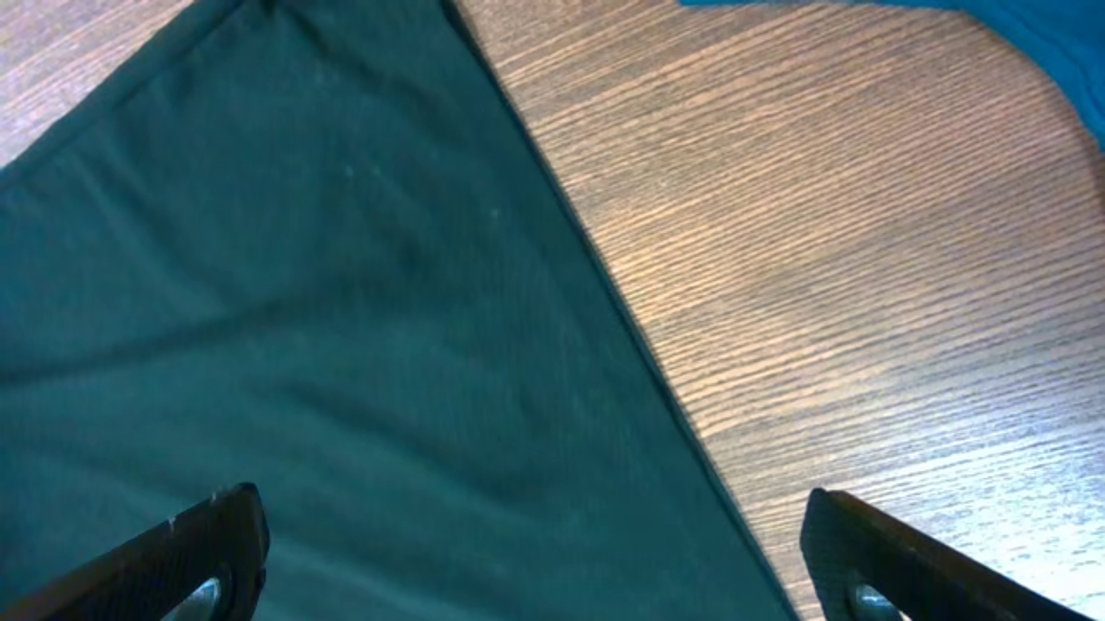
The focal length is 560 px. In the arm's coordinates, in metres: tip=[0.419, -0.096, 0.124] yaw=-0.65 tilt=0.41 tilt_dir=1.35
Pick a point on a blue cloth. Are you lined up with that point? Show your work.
Blue cloth: pixel (1057, 28)
Spot straight below the gripper: (606, 375)
Gap right in the image ≈ 0.144 m
Gap up in the image ≈ 0.122 m
Image right, in the arm's axes = (cos(yaw), sin(yaw)) = (cos(-0.65), sin(-0.65)) = (0.796, -0.605)
Image up, in the arm's axes = (-sin(yaw), cos(yaw)) = (0.605, 0.796)
Move = gap right × image right + gap up × image up = 0.144 × (0.796, -0.605) + 0.122 × (0.605, 0.796) = (0.188, 0.010) m
Target = tip + move = (0.419, -0.096) + (0.188, 0.010) = (0.607, -0.086) m
Length of the move = √(0.188² + 0.010²) = 0.188 m
Lined up (within 0.02 m)? 0.188 ≥ 0.02, so no
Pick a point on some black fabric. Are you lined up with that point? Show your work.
Black fabric: pixel (313, 311)
Spot straight below the gripper: (606, 375)
Gap right in the image ≈ -0.132 m
Gap up in the image ≈ 0.024 m
Image right, in the arm's axes = (cos(yaw), sin(yaw)) = (cos(-0.65), sin(-0.65)) = (0.796, -0.605)
Image up, in the arm's axes = (-sin(yaw), cos(yaw)) = (0.605, 0.796)
Move = gap right × image right + gap up × image up = -0.132 × (0.796, -0.605) + 0.024 × (0.605, 0.796) = (-0.091, 0.099) m
Target = tip + move = (0.419, -0.096) + (-0.091, 0.099) = (0.328, 0.003) m
Length of the move = √((-0.091)² + 0.099²) = 0.134 m
Lined up (within 0.02 m)? 0.134 ≥ 0.02, so no
